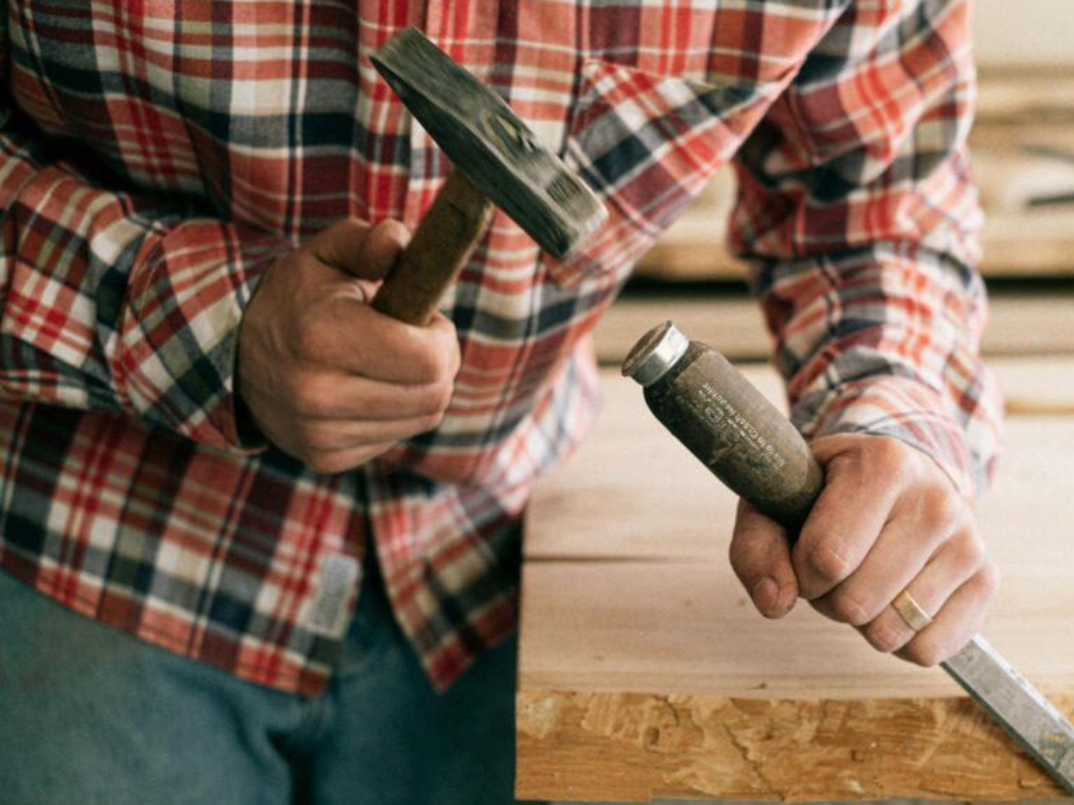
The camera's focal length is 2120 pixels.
How far from the shirt cuff seen at (192, 329) is the wood chisel seen at (794, 490)? Round it. Tell me briefly.
=> About 0.29 meters, straight-line.
The wood chisel — depth? Round it. Tell me briefly.
=> Estimated at 0.93 meters.
I want to know how far the shirt cuff seen at (192, 329) is from the camera. Round it. Tell me briefly.
=> Somewhere near 0.97 meters.
